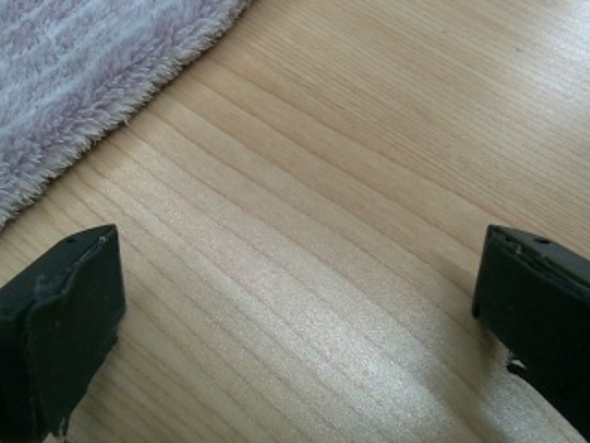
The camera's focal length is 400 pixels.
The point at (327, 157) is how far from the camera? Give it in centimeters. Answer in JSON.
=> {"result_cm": 12.4}
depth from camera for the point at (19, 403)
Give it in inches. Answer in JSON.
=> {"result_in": 2.2}
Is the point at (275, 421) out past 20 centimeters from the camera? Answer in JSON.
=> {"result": false}
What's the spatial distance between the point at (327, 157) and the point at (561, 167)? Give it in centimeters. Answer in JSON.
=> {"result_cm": 7.1}
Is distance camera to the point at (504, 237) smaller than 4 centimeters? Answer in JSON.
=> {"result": false}
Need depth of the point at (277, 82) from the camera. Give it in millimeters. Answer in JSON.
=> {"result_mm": 137}
